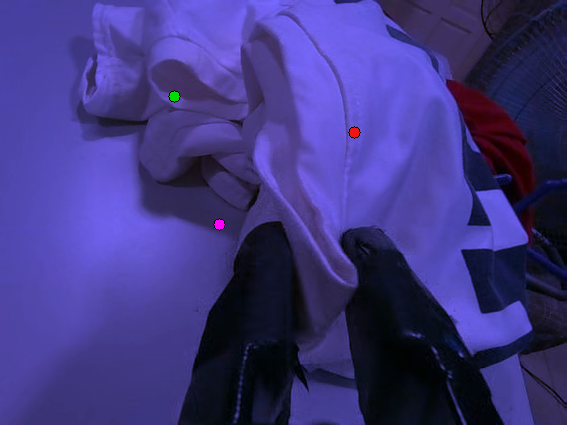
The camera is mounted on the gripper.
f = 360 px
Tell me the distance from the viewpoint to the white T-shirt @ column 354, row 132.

0.100 m

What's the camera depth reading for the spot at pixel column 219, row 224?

0.192 m

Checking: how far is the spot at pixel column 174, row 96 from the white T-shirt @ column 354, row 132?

0.127 m

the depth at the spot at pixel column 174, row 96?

0.191 m

